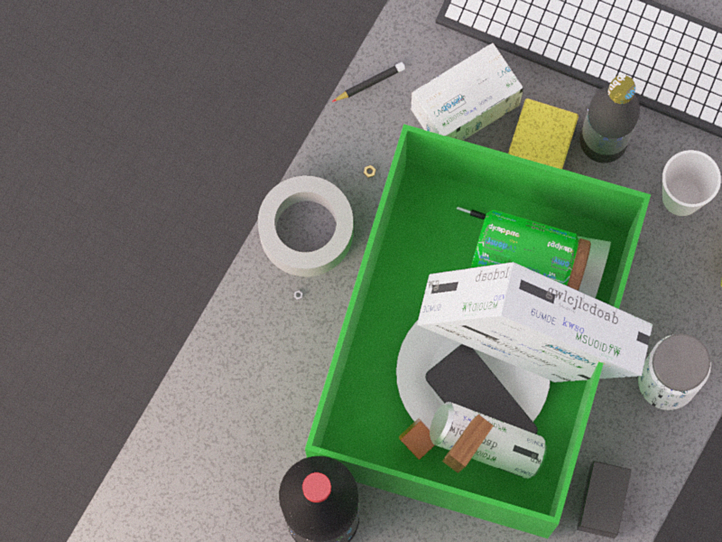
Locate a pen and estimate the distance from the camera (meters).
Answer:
(371,81), 2.957 meters

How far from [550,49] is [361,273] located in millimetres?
423

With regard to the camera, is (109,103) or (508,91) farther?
(109,103)

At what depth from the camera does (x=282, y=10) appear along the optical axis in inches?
146.18

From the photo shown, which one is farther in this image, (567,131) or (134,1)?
(134,1)

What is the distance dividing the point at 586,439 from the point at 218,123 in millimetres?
1038

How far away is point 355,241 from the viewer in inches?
115.14

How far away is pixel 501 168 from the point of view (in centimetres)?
281.9

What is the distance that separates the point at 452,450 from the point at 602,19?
23.87 inches

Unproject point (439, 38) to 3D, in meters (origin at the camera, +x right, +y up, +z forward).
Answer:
(0.098, 0.292, 2.978)

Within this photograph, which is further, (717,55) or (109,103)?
(109,103)

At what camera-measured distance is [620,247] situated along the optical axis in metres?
2.918

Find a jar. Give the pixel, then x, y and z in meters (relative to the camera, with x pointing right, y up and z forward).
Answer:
[674, 371], at (0.363, -0.117, 2.745)

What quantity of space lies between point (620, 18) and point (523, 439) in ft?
1.827

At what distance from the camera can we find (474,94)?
2882mm

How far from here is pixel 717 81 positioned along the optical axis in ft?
9.667

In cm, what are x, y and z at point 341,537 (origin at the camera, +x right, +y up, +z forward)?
(-2.2, -30.7, 272.5)

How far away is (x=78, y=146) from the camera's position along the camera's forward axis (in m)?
3.669

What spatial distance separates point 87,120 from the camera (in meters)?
3.678
